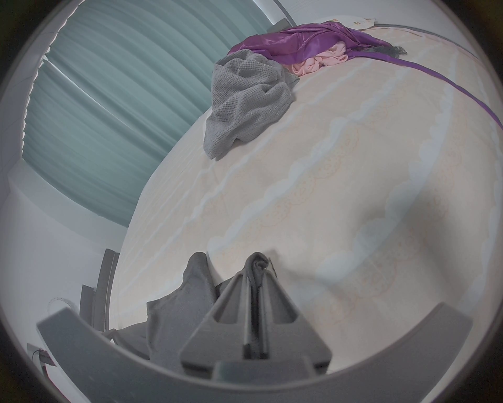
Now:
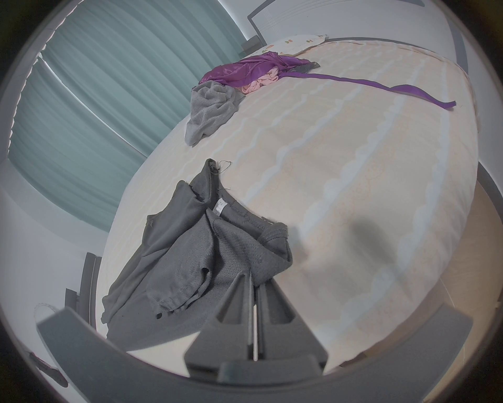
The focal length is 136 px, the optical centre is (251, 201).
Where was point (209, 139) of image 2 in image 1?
[249, 152]
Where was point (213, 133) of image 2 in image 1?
[255, 139]
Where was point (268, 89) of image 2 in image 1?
[343, 71]
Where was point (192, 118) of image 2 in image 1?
[216, 111]
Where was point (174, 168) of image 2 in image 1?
[189, 196]
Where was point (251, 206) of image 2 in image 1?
out of view
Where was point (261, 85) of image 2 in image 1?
[321, 65]
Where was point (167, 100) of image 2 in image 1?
[186, 93]
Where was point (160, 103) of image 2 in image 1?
[179, 96]
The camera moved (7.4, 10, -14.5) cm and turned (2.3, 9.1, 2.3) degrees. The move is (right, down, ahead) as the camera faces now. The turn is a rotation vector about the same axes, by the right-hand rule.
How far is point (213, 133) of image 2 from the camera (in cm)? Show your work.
Match in image 1: (255, 139)
Lens distortion: too large to triangulate
Estimated depth ≈ 32.9 cm
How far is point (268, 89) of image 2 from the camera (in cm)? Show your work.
Match in image 1: (343, 71)
Lens distortion: too large to triangulate
Estimated depth ≈ 32.4 cm
